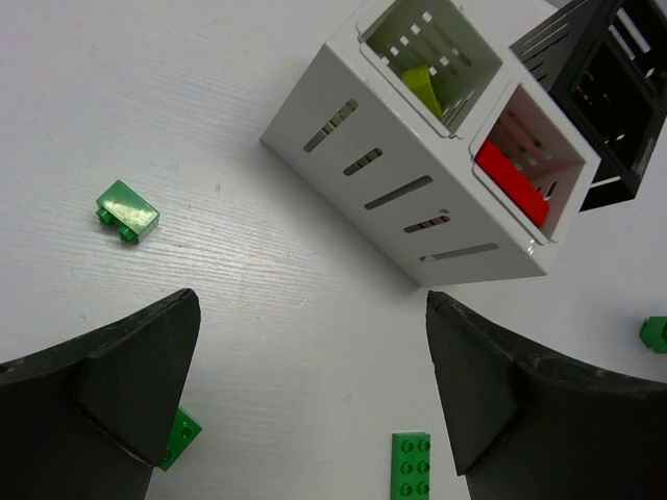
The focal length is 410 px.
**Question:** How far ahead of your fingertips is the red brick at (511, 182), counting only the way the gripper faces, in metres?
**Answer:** 0.116 m.

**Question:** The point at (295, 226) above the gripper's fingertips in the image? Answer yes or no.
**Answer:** Yes.

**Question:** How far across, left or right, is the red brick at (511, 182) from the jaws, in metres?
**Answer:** Right 0.121 m.

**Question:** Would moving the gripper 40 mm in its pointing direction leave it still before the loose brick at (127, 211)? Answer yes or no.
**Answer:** Yes.

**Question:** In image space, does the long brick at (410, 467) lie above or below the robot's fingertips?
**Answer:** Below.

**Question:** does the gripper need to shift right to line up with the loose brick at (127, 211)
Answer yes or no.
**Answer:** No.

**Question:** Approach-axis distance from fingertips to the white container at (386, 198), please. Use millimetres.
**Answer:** 130 mm.

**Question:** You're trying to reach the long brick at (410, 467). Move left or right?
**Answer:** Right.

